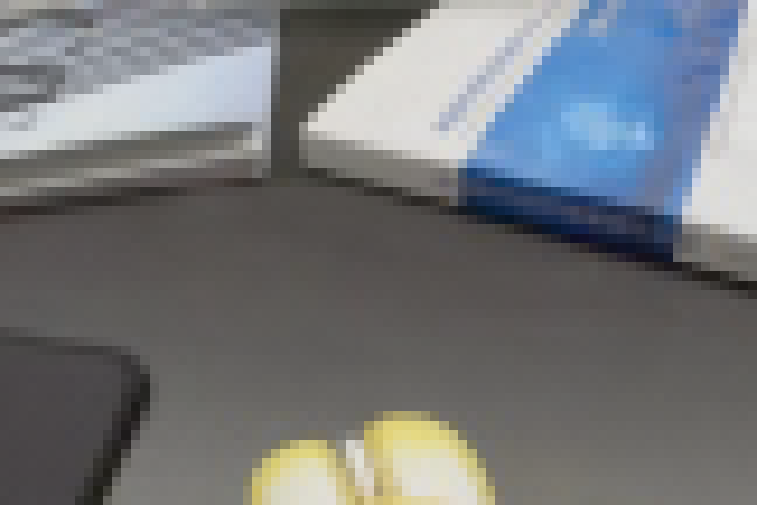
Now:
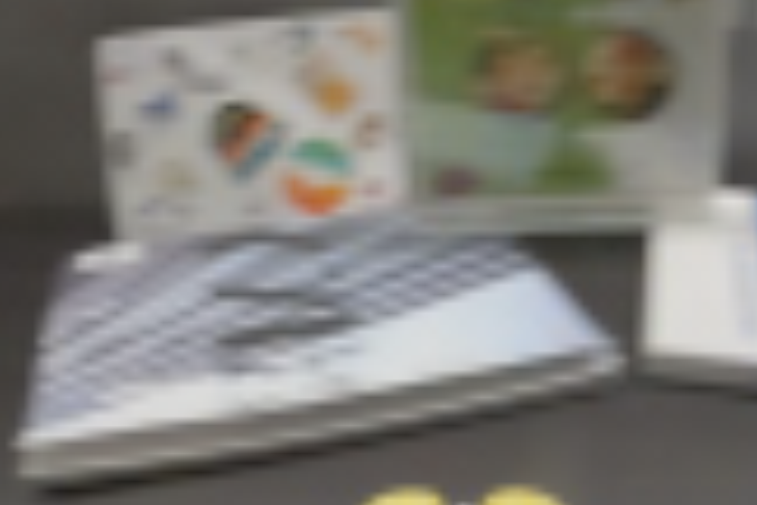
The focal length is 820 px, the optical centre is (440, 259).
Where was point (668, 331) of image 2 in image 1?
[341, 112]
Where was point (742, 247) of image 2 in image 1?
[536, 27]
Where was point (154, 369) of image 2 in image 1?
out of view
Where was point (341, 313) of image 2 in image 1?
[47, 87]
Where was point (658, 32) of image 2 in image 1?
out of view
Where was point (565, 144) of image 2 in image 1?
out of view
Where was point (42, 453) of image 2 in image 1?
out of view
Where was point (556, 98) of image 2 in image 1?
out of view
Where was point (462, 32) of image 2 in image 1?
out of view
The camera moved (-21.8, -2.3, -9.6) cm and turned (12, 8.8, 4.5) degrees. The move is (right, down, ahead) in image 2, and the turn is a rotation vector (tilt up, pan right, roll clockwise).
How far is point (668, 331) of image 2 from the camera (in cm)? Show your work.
Match in image 1: (341, 112)
Lens distortion: small
Without the rotation = (341, 112) rotated by (-12, -8.8, -4.5) degrees = (207, 297)
Shift in x = 207 - 668 = -461 px
Pixels from centre = 207 - 440 = -233 px
Depth = (focal length * move right - pixels from centre * move ahead) / shift = (820 * (-21.8) - (-233) * (-9.6)) / (-461) = (-17876 - 2236.8) / (-461) = -20112.8 / (-461) = 43.6 cm
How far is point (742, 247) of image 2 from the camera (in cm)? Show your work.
Match in image 1: (536, 27)
Lens distortion: too large to triangulate
Estimated depth: about 51.3 cm
